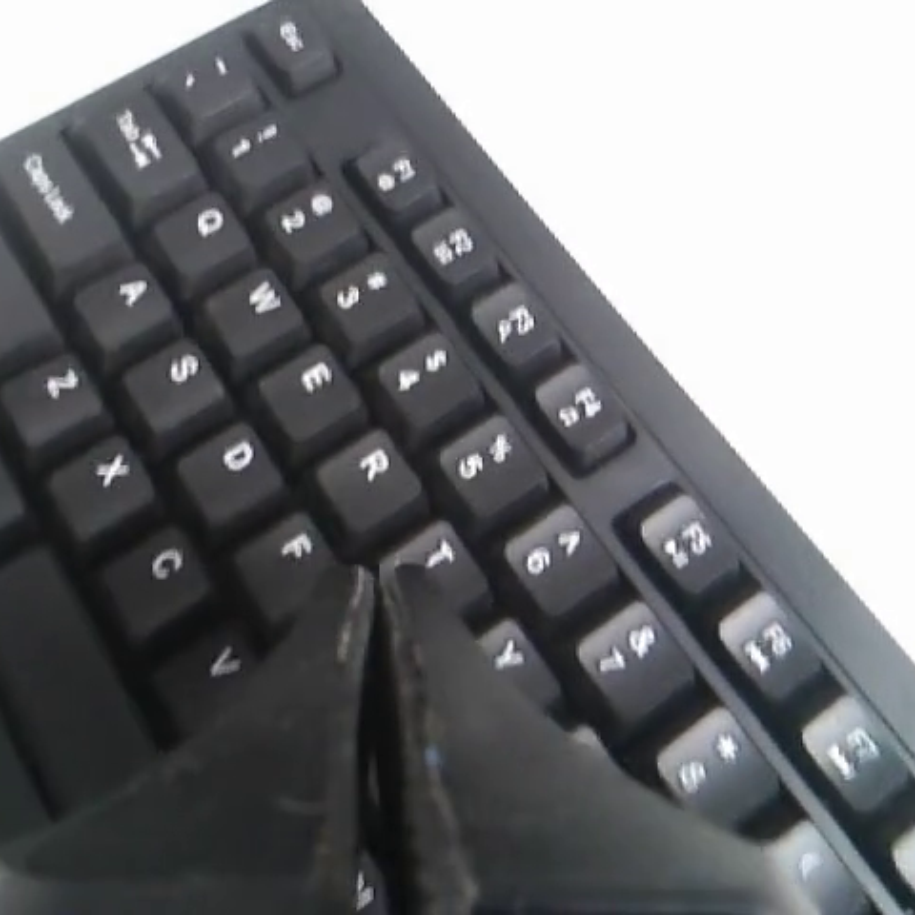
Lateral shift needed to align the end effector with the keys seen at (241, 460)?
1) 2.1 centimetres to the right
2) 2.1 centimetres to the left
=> 2) 2.1 centimetres to the left
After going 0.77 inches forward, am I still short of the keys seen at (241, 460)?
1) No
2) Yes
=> 2) Yes
